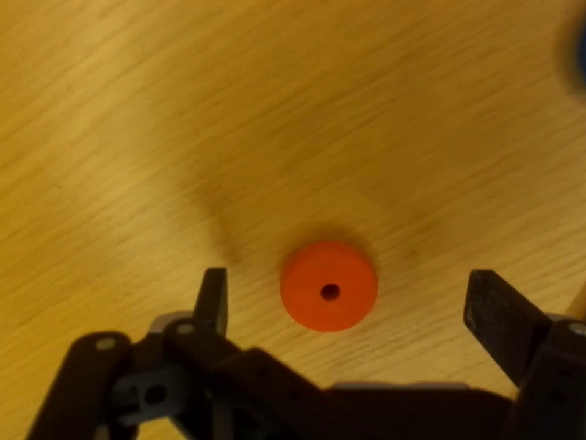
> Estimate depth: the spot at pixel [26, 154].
about 15.3 centimeters
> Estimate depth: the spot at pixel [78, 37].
about 14.1 centimeters
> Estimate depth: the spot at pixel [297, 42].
about 14.6 centimeters
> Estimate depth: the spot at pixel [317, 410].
about 8.0 centimeters
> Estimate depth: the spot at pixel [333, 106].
about 15.4 centimeters
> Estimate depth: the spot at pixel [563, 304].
about 18.9 centimeters
